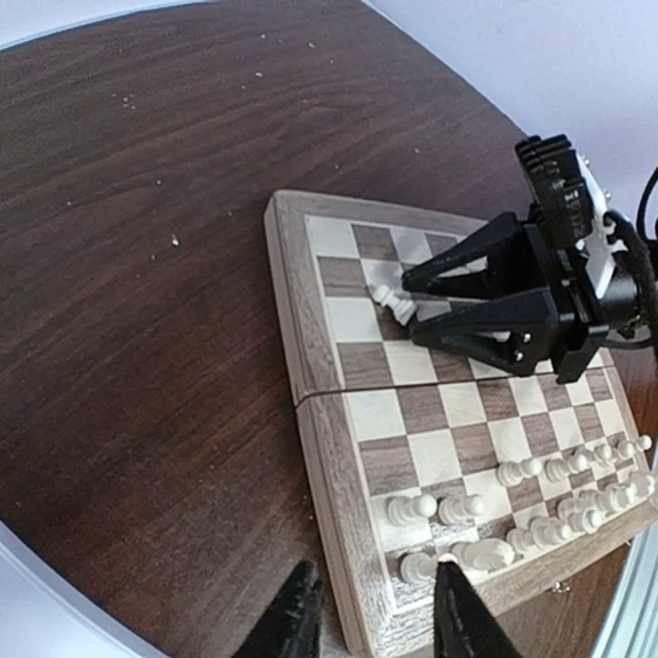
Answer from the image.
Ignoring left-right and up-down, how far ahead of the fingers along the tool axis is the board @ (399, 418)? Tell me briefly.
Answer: Roughly 15.2cm ahead of the tips.
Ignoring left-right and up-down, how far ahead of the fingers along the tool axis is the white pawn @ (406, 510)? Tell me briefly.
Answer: Roughly 9.9cm ahead of the tips.
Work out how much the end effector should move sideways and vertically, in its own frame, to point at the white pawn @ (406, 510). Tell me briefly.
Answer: Go 1.4cm to the right and 7.6cm down.
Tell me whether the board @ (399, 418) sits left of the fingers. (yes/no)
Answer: no
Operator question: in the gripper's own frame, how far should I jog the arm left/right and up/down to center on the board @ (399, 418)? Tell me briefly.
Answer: It's 1.2cm to the right and 5.7cm down.
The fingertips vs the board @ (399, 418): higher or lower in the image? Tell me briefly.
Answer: In the image, the fingertips appear lower than the board @ (399, 418).
